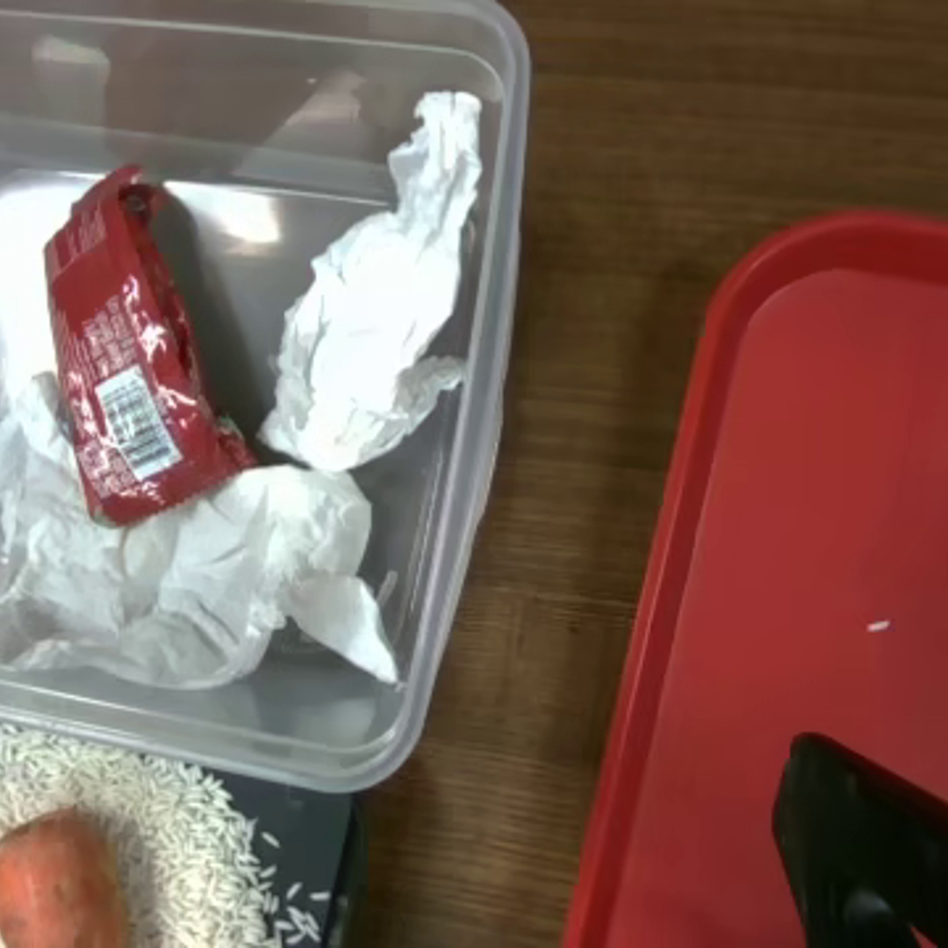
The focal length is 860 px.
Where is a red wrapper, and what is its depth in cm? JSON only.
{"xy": [161, 451], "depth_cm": 26.3}
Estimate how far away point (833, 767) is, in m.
0.085
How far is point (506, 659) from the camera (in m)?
0.281
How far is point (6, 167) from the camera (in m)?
0.322
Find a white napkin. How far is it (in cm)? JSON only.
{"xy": [354, 383], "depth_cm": 25.5}
